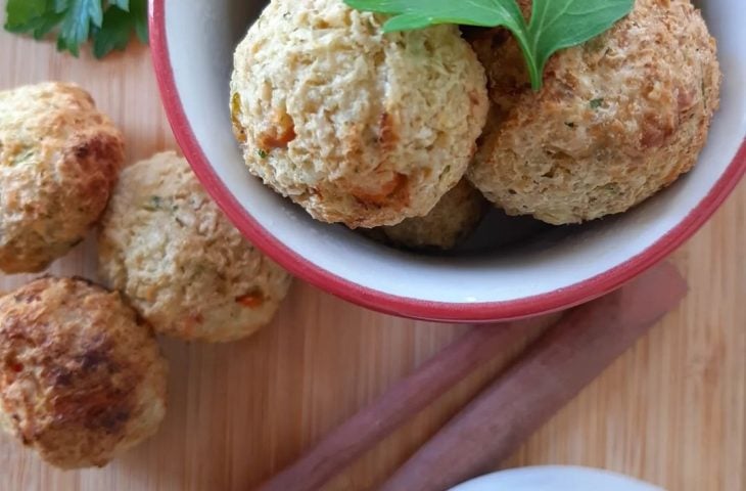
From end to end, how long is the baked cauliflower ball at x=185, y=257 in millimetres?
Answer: 42 millimeters
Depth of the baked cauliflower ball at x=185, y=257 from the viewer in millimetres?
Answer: 262 millimeters
